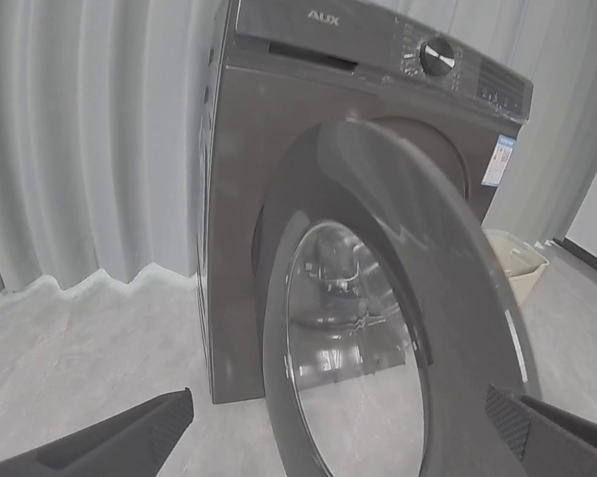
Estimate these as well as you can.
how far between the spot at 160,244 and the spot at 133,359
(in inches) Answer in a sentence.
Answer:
As the crow flies, the spot at 160,244 to the spot at 133,359 is 15.5 inches.
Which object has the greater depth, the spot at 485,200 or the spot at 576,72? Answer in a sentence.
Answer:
Between the spot at 576,72 and the spot at 485,200, the one that lies farther from the camera is the spot at 576,72.
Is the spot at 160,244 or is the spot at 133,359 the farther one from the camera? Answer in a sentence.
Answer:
Out of the spot at 160,244 and the spot at 133,359, the one further from the camera is the spot at 160,244.
